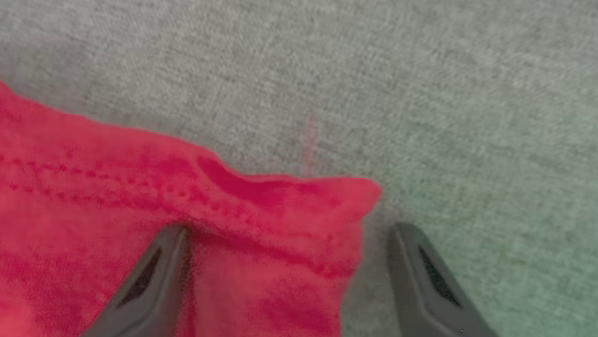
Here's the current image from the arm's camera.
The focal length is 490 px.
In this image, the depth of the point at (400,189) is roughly 4.4 inches.
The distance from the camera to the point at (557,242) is 4.3 inches.
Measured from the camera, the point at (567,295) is 4.2 inches away.
